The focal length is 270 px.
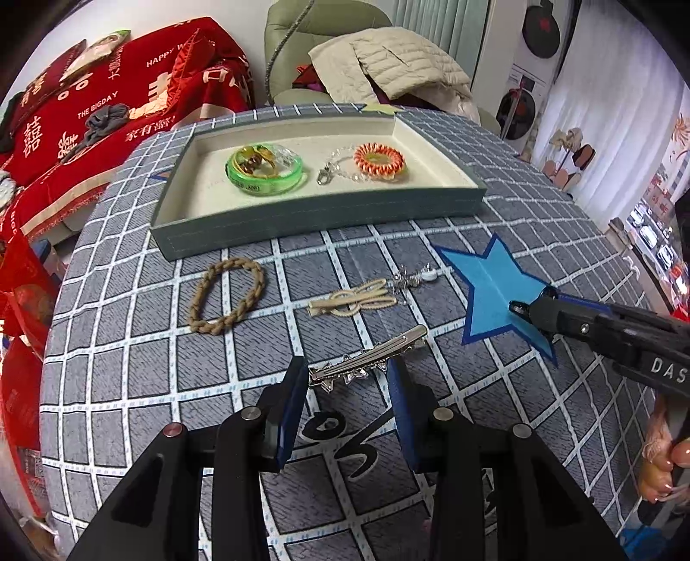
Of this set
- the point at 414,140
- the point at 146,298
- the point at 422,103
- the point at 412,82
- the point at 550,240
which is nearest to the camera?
the point at 146,298

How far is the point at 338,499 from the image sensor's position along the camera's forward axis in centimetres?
10.1

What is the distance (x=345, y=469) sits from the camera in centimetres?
11.0

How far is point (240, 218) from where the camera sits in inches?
6.67

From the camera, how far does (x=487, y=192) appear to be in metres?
0.280

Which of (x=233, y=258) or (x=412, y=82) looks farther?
(x=412, y=82)

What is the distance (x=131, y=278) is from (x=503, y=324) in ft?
0.942

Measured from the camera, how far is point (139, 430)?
10.3 centimetres

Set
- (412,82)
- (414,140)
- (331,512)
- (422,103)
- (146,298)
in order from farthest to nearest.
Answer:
(422,103) > (412,82) > (414,140) > (146,298) > (331,512)

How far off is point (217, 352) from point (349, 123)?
339 mm

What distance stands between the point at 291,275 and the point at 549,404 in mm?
202

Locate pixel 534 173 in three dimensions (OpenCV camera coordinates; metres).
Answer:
(0.353, -0.230, 0.375)

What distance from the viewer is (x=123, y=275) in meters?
0.162

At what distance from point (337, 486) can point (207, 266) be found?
0.539ft

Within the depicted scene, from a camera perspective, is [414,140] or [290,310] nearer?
[290,310]

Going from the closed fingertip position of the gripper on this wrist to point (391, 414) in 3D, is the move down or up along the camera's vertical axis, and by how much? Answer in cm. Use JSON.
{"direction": "down", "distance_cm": 2.8}

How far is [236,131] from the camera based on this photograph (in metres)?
0.279

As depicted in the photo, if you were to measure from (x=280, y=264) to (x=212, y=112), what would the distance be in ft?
2.888

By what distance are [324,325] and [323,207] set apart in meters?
0.086

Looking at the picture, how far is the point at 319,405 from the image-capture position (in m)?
0.129

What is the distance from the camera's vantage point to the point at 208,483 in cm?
9.7

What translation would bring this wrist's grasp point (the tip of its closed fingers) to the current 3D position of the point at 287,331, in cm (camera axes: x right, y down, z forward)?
(-3.5, -1.3, 2.2)

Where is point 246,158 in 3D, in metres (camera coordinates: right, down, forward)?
(-0.100, -0.134, 0.223)

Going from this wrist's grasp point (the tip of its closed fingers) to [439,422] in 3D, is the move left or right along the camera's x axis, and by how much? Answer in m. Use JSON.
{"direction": "right", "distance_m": 0.029}

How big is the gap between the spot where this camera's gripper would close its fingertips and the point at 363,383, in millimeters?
17

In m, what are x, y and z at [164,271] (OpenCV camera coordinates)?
(-0.141, -0.018, 0.169)

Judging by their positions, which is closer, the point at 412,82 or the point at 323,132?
the point at 323,132
